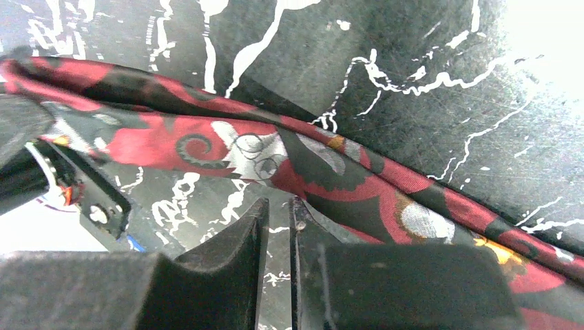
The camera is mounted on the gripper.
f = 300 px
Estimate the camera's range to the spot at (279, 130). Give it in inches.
Its depth is about 5.1 in.
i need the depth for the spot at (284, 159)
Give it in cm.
Looks like 13.6 cm.
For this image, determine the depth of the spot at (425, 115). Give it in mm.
Roughly 111 mm from the viewpoint.
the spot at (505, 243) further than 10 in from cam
No
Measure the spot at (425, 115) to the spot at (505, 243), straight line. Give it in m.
Around 0.059 m.
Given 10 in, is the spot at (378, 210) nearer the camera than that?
Yes
